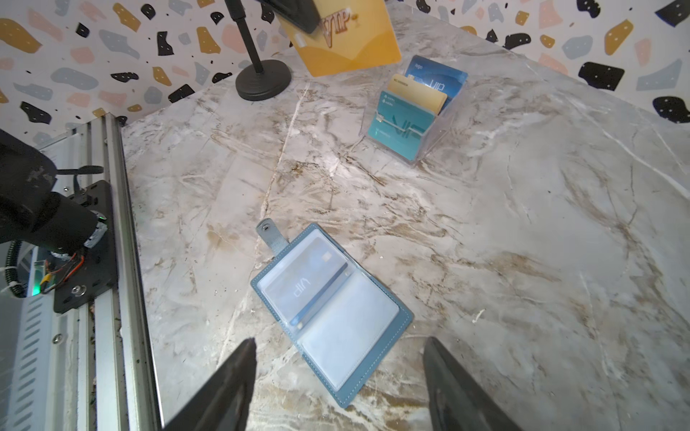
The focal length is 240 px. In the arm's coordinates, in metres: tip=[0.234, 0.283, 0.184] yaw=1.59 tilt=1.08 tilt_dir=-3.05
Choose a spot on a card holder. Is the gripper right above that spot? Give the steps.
Card holder: at (343, 320)
Spot straight below the gripper: (358, 375)
Gap right in the picture ~ -0.012 m
Gap up in the picture ~ 0.044 m
Picture right, in the arm's axes = (cos(yaw), sin(yaw)) = (cos(1.59), sin(1.59)) = (-0.019, 1.000)
Picture up, in the arm's axes = (-sin(yaw), cos(yaw)) = (-1.000, -0.019)
Move = gap right * picture right + gap up * picture up = -0.012 * (-0.019, 1.000) + 0.044 * (-1.000, -0.019) = (-0.044, -0.013) m
New position = tip + move = (0.234, 0.283) + (-0.044, -0.013) = (0.190, 0.270) m
Length of the move = sqrt((-0.044)**2 + (-0.013)**2) = 0.046 m
Lined up (within 0.02 m)? 0.046 >= 0.02, so no
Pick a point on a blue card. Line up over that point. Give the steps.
Blue card: at (437, 75)
Spot straight below the gripper: (358, 375)
Gap right in the picture ~ 0.131 m
Gap up in the picture ~ 0.331 m
Picture right, in the arm's axes = (cos(yaw), sin(yaw)) = (cos(1.59), sin(1.59)) = (-0.019, 1.000)
Picture up, in the arm's axes = (-sin(yaw), cos(yaw)) = (-1.000, -0.019)
Move = gap right * picture right + gap up * picture up = 0.131 * (-0.019, 1.000) + 0.331 * (-1.000, -0.019) = (-0.333, 0.125) m
New position = tip + move = (0.234, 0.283) + (-0.333, 0.125) = (-0.099, 0.408) m
Length of the move = sqrt((-0.333)**2 + 0.125**2) = 0.356 m
Lined up before moving (within 0.02 m)? 0.356 >= 0.02, so no
